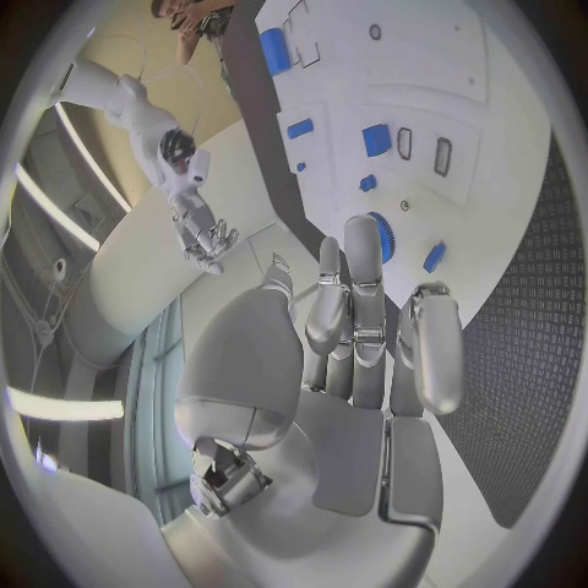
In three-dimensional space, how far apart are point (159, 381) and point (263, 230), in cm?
roughly 167.5 centimeters
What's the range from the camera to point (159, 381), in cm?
roughly 131.3 centimeters
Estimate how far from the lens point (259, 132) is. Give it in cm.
roughly 39.9 centimeters
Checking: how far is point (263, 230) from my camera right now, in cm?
roughly 156.5 centimeters
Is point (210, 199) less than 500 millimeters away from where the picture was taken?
nope
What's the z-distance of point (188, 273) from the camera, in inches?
roughly 48.6 inches
